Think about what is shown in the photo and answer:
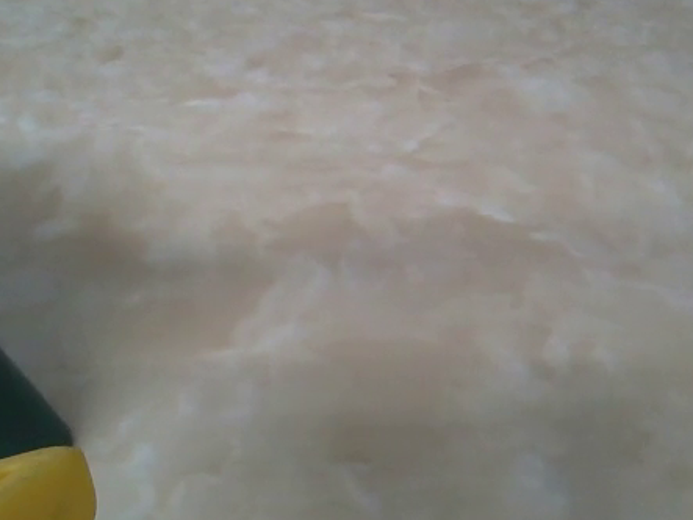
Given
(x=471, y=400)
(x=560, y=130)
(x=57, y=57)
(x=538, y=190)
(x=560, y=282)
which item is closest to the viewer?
(x=471, y=400)

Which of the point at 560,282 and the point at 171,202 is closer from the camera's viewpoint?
the point at 560,282

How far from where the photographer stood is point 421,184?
10.13 inches

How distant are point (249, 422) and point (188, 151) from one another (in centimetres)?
13.9

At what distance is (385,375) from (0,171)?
0.20 metres

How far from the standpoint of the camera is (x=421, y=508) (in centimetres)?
17.0

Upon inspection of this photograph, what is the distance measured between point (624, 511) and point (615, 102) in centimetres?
19.9

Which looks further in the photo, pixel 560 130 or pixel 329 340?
pixel 560 130

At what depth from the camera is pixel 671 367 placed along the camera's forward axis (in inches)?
7.56

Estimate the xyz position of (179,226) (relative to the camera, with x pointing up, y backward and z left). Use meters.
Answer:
(0.013, -0.249, 0.066)

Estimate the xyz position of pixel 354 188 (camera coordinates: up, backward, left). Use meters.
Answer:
(0.030, -0.257, -0.004)

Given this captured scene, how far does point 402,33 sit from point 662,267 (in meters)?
0.20

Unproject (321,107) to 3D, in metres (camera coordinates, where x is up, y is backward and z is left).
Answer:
(0.074, -0.297, 0.012)

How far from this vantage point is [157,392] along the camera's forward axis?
0.20 metres

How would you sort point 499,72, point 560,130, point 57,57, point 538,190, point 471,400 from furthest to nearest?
point 57,57 → point 499,72 → point 560,130 → point 538,190 → point 471,400

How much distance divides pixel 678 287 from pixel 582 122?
100mm

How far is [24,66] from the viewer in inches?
13.23

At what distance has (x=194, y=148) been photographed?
0.924ft

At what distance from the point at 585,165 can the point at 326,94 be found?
0.422 feet

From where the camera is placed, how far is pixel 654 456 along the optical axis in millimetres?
174

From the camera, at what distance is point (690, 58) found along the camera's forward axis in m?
0.31

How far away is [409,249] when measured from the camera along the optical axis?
233mm
